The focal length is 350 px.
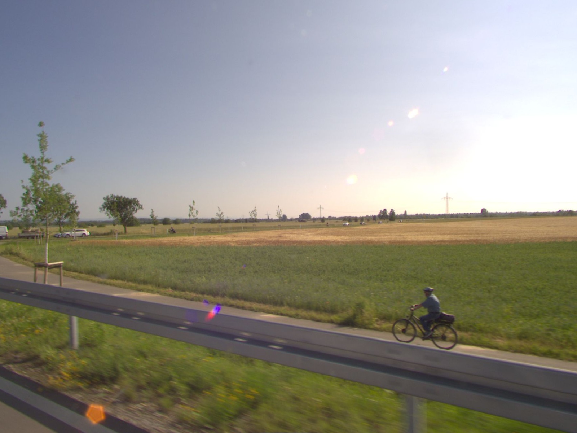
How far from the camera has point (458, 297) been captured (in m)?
15.7

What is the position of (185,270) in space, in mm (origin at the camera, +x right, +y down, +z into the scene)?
(-6812, 3421, 23285)

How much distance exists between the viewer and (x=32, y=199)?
10685 millimetres

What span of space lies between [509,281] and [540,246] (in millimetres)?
25100

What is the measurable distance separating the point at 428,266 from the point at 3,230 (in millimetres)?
67634

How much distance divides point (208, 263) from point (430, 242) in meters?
30.6

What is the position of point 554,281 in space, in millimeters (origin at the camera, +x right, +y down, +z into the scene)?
(14225, 3346, 19129)

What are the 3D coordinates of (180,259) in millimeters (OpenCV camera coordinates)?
(-8348, 3258, 27243)

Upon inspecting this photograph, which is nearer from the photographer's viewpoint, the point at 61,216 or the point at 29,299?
the point at 29,299

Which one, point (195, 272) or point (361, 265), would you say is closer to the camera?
point (195, 272)

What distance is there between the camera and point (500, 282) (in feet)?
62.8

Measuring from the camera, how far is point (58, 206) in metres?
10.8

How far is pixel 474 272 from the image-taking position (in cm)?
2194

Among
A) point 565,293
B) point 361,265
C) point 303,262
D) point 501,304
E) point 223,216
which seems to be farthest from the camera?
point 223,216

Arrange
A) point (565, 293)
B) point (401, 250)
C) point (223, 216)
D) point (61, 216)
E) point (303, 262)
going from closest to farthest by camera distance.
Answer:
point (61, 216), point (565, 293), point (303, 262), point (401, 250), point (223, 216)

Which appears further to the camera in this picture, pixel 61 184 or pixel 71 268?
pixel 71 268

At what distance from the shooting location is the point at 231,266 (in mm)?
24309

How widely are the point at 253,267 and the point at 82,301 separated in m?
11.5

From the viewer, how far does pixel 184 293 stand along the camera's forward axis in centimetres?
1746

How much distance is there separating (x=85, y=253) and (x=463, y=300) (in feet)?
106

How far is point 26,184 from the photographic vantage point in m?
10.7

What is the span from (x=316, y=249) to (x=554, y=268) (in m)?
19.7

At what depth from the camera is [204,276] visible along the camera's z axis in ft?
63.4
